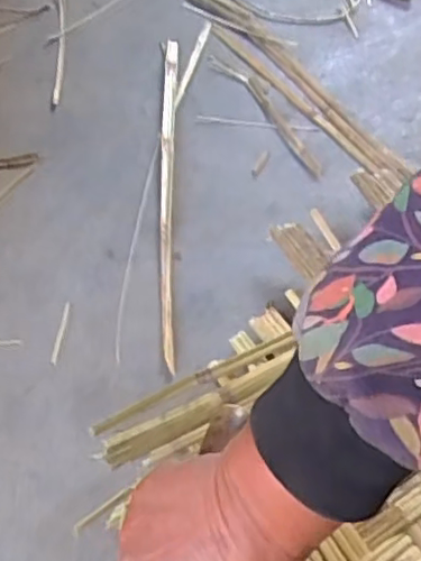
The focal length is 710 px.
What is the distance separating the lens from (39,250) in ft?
1.970

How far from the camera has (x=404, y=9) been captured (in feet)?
2.697

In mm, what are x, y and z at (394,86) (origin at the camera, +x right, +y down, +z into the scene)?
(192, -202, 739)

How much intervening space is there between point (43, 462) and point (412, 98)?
0.507 m

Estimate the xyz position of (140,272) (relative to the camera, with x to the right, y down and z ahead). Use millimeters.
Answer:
(-59, -7, 597)

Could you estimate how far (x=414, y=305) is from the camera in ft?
0.839

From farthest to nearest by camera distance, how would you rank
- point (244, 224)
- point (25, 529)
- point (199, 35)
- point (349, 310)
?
point (199, 35)
point (244, 224)
point (25, 529)
point (349, 310)

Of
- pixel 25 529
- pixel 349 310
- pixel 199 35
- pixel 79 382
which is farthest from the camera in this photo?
pixel 199 35

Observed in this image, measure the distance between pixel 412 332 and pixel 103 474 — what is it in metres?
0.294

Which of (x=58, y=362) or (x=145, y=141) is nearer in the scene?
(x=58, y=362)

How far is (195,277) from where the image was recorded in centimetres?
59.3

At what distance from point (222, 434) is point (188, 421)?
92 millimetres

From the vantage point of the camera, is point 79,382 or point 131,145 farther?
point 131,145

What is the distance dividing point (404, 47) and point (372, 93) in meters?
0.087

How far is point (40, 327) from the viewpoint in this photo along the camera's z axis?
0.560 meters

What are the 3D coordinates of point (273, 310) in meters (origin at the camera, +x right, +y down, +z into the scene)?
(0.049, 0.023, 0.556)

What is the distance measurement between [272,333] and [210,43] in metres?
0.388

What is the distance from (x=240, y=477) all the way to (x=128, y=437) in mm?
165

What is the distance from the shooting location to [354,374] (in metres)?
0.262

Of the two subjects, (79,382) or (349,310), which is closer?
(349,310)

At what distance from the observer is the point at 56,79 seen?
73.7cm

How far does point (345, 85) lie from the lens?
741 mm

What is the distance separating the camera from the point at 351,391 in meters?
0.263
